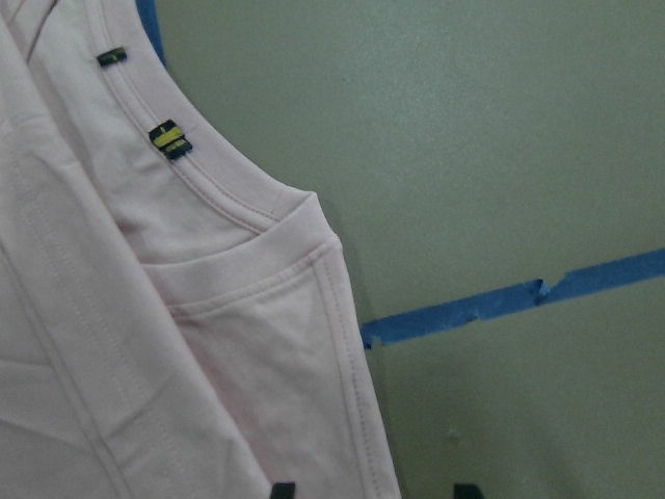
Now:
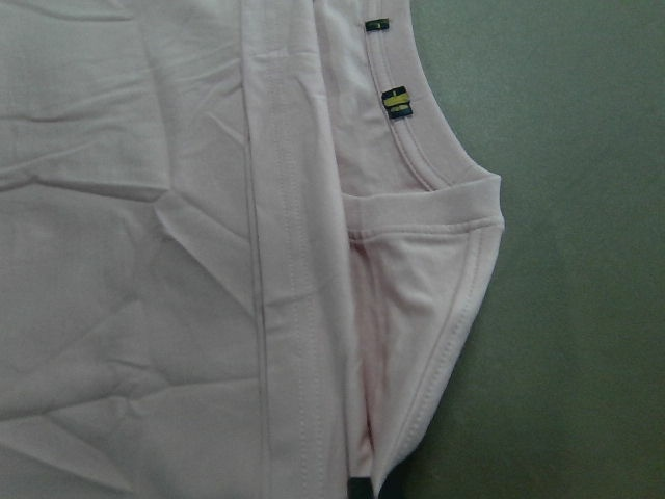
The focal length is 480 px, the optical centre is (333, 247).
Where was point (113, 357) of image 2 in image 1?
out of view
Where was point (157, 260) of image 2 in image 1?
out of view
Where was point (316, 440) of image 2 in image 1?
out of view
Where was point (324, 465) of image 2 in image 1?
out of view
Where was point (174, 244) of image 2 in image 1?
out of view
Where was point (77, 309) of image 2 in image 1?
out of view
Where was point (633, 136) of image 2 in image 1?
out of view
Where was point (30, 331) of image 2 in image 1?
out of view
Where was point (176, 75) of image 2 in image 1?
out of view
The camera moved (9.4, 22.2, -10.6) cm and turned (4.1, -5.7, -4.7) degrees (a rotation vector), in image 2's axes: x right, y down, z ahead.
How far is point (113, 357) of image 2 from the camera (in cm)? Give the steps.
Same point in image 1: out of view, so can't triangulate
Depth by eye ≈ 20.7 cm
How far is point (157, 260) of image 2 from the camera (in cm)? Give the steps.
Same point in image 1: out of view, so can't triangulate
Depth by eye ≈ 22.0 cm
